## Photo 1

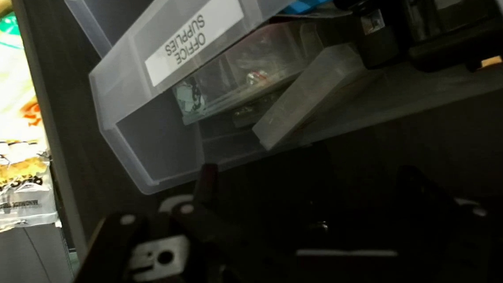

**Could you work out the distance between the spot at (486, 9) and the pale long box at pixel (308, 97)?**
About 11 cm

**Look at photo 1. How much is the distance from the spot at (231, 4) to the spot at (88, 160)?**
About 19 cm

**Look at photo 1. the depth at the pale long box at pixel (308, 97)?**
About 23 cm

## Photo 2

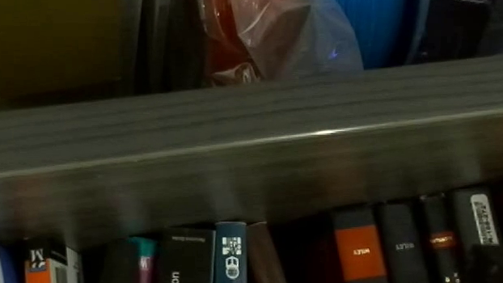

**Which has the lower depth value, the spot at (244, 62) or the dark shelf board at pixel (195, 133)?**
The dark shelf board at pixel (195, 133)

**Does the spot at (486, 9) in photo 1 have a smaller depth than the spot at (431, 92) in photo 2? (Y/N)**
Y

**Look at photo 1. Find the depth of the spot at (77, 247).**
About 26 cm

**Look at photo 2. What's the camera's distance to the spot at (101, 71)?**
About 43 cm

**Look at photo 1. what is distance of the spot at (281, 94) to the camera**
About 26 cm

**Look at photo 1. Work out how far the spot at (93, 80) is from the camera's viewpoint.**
About 26 cm

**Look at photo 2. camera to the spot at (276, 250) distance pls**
About 43 cm

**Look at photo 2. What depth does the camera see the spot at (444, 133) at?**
About 26 cm

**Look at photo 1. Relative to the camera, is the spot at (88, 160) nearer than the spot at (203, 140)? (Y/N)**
Y

